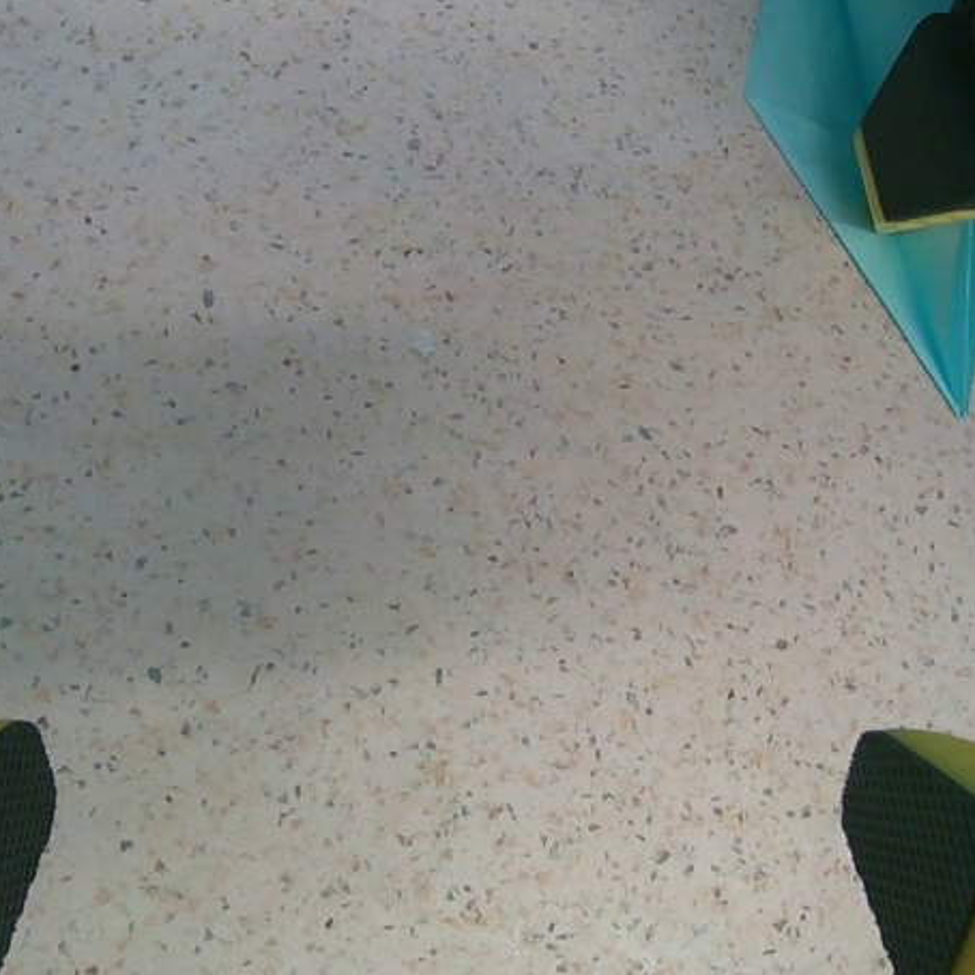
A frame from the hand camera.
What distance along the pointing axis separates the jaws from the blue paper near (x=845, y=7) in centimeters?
30.4 cm.
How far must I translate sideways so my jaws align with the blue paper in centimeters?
15.3 cm to the right.
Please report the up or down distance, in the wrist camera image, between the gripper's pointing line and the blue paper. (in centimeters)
8.3 cm up.
